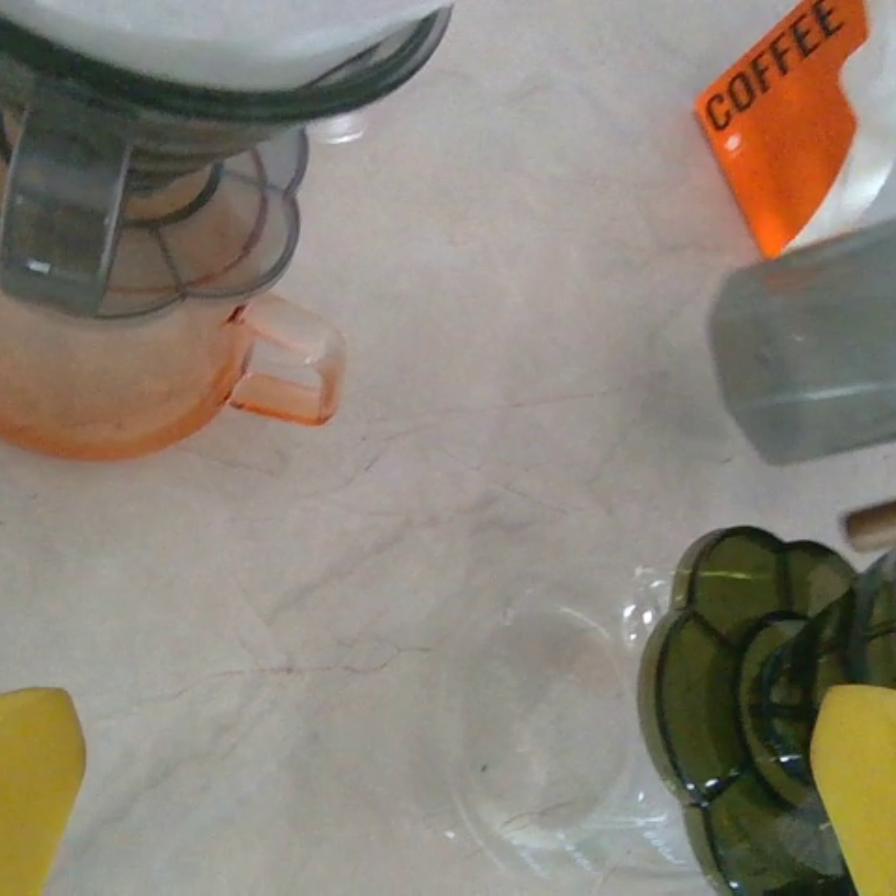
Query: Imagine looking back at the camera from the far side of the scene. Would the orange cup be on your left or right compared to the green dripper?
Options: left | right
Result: right
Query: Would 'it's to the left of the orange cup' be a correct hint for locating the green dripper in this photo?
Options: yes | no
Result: no
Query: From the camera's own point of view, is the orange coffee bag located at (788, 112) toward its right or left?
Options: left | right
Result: right
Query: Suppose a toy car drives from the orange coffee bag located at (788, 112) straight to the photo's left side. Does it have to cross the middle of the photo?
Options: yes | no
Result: yes
